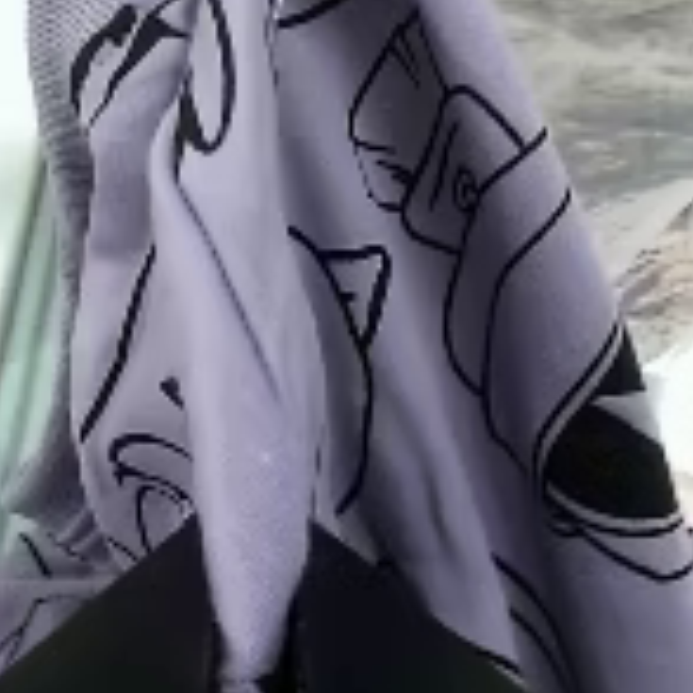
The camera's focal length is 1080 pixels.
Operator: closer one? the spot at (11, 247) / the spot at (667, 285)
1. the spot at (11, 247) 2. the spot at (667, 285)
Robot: 2. the spot at (667, 285)
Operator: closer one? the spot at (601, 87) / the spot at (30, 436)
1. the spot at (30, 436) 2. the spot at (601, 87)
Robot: 1. the spot at (30, 436)
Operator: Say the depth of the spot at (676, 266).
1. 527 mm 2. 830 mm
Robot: 1. 527 mm
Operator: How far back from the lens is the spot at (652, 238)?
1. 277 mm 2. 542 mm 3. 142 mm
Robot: 2. 542 mm
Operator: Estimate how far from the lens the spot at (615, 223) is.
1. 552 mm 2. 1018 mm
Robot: 1. 552 mm
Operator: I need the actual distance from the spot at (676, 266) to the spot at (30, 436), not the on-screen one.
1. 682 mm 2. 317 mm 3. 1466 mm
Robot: 2. 317 mm
